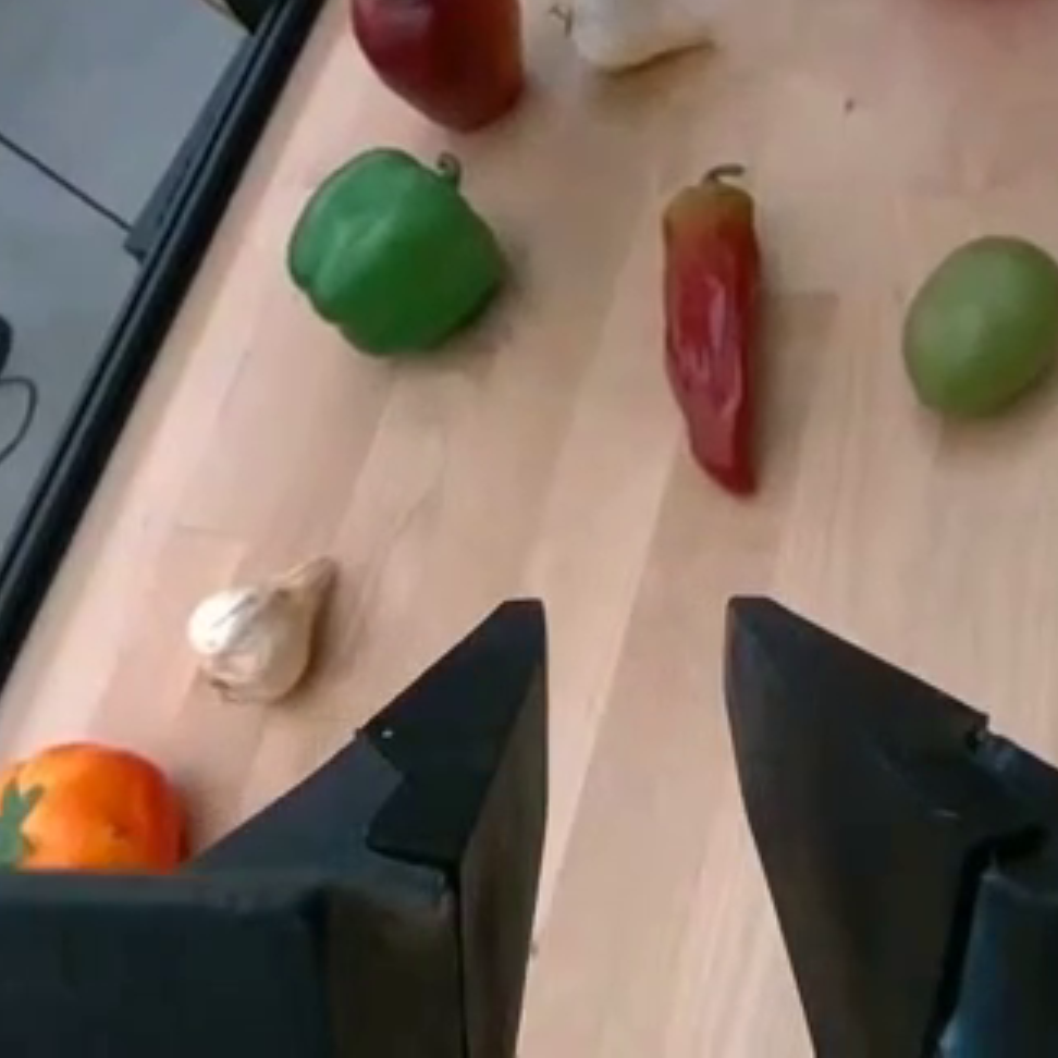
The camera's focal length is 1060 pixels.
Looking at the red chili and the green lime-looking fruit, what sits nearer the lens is the green lime-looking fruit.
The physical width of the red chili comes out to 1.3 inches.
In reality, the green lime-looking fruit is 2.4 inches wide.
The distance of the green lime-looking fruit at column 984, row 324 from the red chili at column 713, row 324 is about 3.7 inches.
